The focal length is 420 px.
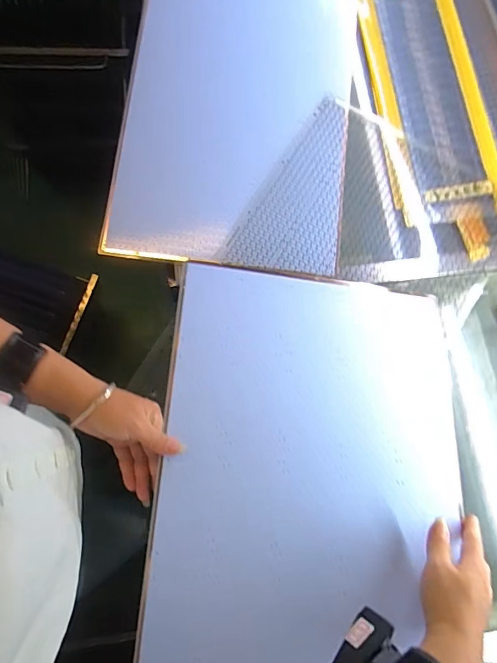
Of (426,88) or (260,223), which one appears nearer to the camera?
(260,223)

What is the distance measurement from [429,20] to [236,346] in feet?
2.192

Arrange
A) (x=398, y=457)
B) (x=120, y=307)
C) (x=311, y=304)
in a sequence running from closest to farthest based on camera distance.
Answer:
(x=398, y=457), (x=311, y=304), (x=120, y=307)

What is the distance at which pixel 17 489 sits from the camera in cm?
26.4

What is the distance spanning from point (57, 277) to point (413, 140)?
82.6 cm

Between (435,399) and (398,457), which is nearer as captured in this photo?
(398,457)

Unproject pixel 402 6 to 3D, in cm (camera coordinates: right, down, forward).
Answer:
(25.8, -55.0, 75.8)

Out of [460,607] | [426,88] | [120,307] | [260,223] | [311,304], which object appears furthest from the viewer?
[120,307]

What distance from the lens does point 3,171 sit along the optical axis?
1.422 meters

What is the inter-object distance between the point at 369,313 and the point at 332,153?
279 millimetres

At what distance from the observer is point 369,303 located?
576mm

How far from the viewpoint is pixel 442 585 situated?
39.0 centimetres

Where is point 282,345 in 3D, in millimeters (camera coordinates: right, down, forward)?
(41, 18, 522)

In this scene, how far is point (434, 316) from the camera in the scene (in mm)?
623

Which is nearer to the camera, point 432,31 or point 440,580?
point 440,580

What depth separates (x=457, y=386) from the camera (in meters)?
0.616

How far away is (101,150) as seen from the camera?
1296 mm

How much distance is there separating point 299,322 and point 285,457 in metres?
0.170

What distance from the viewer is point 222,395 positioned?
0.485 metres

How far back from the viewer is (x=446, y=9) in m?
0.760

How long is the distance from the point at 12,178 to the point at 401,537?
157.5 cm

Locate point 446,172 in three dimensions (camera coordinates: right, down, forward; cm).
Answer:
(30.4, -24.5, 69.0)

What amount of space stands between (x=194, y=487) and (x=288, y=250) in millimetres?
366
